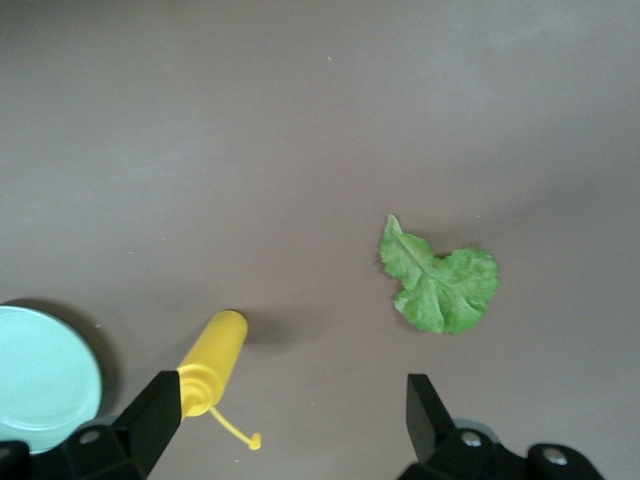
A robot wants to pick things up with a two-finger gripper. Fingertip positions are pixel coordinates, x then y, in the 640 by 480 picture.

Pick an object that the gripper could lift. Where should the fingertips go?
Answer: [[171, 353], [235, 398]]

